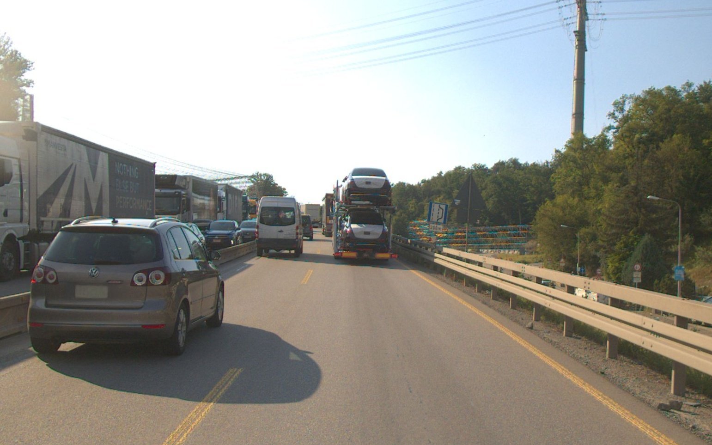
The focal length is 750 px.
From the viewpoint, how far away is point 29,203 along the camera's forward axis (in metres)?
20.3

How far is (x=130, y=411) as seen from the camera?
626 cm

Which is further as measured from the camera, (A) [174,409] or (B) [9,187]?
(B) [9,187]

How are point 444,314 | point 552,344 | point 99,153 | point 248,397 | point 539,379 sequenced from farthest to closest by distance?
point 99,153 → point 444,314 → point 552,344 → point 539,379 → point 248,397

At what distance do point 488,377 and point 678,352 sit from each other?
1.90 m

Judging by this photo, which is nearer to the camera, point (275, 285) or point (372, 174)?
point (275, 285)

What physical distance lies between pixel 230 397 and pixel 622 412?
343cm

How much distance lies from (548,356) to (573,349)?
36.6 inches

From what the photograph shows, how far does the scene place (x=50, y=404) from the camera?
21.4 feet

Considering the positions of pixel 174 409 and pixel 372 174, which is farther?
pixel 372 174

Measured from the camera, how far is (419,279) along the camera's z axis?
22.5 m

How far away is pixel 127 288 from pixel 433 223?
2441 cm

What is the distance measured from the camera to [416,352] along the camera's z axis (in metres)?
9.40

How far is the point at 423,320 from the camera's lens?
1261 centimetres

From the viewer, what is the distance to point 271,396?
6.77m

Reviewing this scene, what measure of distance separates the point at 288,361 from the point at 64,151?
652 inches

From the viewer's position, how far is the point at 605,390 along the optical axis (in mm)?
7245

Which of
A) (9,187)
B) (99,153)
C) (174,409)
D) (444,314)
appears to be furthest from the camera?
(99,153)

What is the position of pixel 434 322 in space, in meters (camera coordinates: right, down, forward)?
(1.30, 1.58, 12.30)

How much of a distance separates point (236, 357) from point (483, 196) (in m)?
15.8

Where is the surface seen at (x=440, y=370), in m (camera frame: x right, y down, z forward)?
(0.91, 1.53, 8.07)

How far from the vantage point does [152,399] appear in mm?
6704

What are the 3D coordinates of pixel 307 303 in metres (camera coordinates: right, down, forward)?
(-0.99, 1.56, 15.18)
